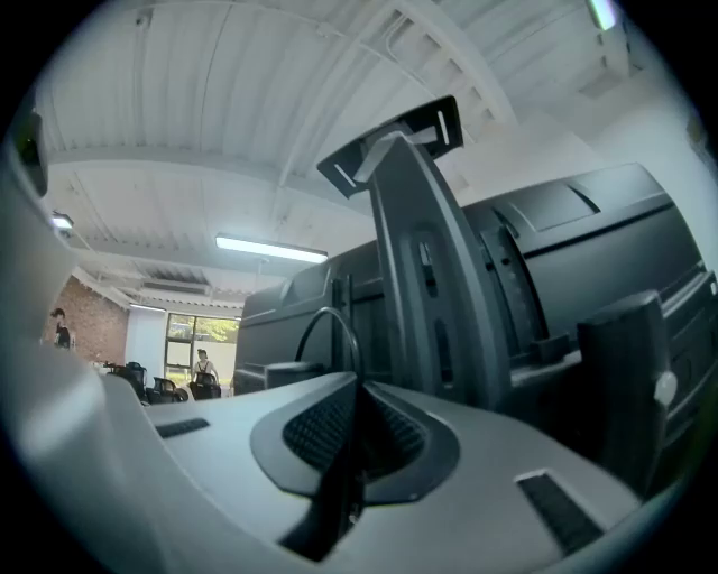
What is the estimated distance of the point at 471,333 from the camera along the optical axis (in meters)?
0.106

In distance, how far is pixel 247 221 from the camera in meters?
1.711

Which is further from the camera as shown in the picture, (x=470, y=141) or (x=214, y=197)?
(x=214, y=197)

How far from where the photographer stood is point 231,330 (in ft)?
13.699

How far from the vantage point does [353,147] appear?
24.9 cm

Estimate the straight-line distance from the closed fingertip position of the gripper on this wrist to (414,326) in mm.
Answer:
55

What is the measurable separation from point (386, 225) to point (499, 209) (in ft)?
0.666

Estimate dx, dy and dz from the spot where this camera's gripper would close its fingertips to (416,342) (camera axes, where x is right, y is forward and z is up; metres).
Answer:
(0.049, 0.006, 0.012)

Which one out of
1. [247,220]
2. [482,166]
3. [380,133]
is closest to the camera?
[380,133]

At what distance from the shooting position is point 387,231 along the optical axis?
0.147m

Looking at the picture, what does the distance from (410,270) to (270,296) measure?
428mm

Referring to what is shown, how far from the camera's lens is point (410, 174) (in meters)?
0.152

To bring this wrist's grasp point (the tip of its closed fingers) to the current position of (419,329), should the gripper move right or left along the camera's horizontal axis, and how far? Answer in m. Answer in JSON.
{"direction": "right", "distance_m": 0.052}

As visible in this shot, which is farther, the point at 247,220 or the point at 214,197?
the point at 247,220

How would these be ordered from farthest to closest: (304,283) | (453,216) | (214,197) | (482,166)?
1. (214,197)
2. (482,166)
3. (304,283)
4. (453,216)

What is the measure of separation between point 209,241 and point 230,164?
4.537 ft

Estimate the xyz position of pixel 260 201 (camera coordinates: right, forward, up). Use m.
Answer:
(-0.981, 1.499, 0.840)

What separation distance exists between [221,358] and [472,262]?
552.0cm

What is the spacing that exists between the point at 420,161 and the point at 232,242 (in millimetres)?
1789

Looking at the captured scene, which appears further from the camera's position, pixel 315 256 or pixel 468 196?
pixel 315 256

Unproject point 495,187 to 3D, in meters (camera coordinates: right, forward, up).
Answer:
(1.064, 0.992, 0.739)

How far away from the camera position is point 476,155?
1.102 m

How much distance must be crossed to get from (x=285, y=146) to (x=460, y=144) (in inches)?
55.62

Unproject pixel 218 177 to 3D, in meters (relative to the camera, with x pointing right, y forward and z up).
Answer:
(-1.124, 1.011, 0.857)

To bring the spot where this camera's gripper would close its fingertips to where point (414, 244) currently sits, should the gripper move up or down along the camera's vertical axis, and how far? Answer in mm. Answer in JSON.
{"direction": "up", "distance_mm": 84}

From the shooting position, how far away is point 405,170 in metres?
0.156

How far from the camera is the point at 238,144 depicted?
0.945 metres
